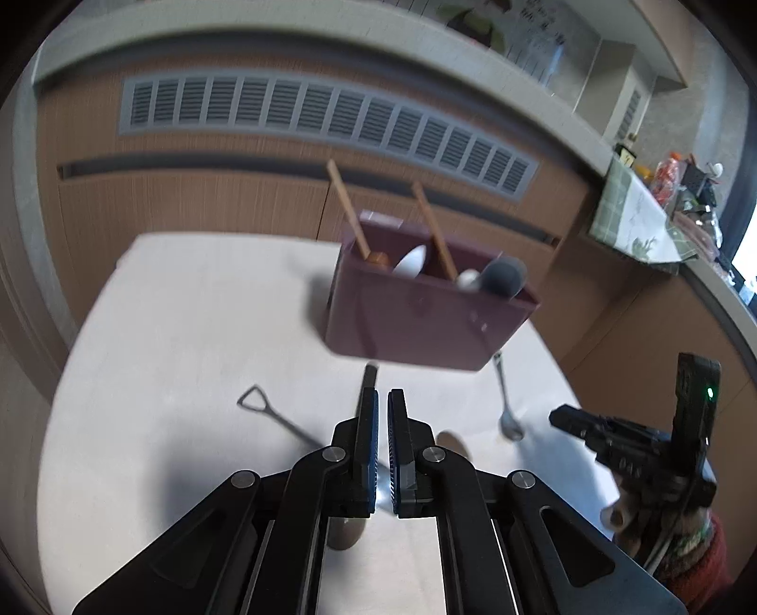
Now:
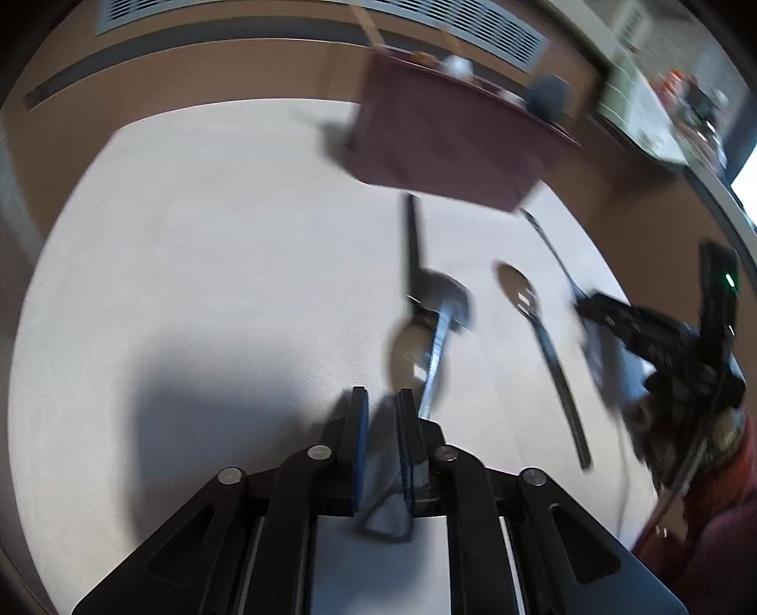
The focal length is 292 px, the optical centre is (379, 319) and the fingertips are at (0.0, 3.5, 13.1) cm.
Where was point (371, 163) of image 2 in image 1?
[340, 342]
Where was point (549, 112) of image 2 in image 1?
[507, 293]
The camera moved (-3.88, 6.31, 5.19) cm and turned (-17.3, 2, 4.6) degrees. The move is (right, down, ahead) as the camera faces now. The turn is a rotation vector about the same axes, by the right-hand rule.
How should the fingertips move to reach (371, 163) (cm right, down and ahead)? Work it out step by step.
In image 1: (340, 342)
Lens distortion: too large to triangulate
Depth by eye ~ 19.5 cm
Right of the camera ~ -0.6 cm
Down from the camera ~ -11.6 cm
Offset = (right, down, depth) - fingertips = (-0.6, -11.6, 19.5) - (0.0, 3.5, 13.1) = (-0.6, -15.1, 6.4) cm
If I closed now, would that point be between the fingertips? no
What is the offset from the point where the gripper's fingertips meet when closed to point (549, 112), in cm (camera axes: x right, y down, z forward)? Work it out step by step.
In image 1: (507, 293)
Lens distortion: too large to triangulate
Depth by eye ~ 15.1 cm
Right of the camera ~ 12.9 cm
Down from the camera ~ -15.7 cm
Offset = (right, down, depth) - fingertips = (12.9, -15.7, 15.1) - (0.0, 3.5, 13.1) = (12.9, -19.2, 2.0) cm
If I closed now, would that point be between the fingertips? no
